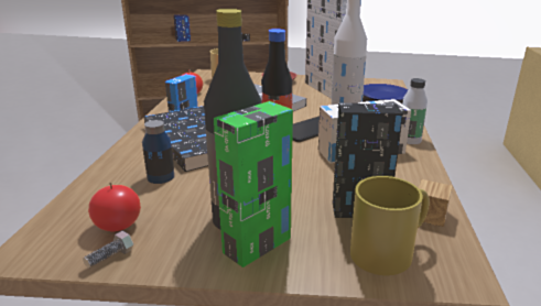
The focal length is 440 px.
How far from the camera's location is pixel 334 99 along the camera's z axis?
1.039 meters

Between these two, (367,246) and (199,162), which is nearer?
(367,246)

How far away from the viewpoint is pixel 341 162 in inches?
24.73

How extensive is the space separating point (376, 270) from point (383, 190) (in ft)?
0.350

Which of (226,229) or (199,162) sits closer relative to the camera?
(226,229)

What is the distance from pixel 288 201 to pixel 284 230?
4.4cm

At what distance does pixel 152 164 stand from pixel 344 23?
516 mm

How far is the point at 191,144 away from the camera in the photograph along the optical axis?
2.791 ft

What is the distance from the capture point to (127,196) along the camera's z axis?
0.634 meters

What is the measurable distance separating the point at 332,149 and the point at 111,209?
0.392 meters

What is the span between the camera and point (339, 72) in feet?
3.280

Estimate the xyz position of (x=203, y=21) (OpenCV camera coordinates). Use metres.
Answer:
(-0.395, -0.790, 2.704)

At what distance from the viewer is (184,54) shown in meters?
2.766

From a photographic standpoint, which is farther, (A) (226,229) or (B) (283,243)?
(B) (283,243)

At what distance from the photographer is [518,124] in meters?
2.511

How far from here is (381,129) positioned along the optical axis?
23.75 inches

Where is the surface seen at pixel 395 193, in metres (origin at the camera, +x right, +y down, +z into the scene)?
(0.170, 0.055, 0.586)
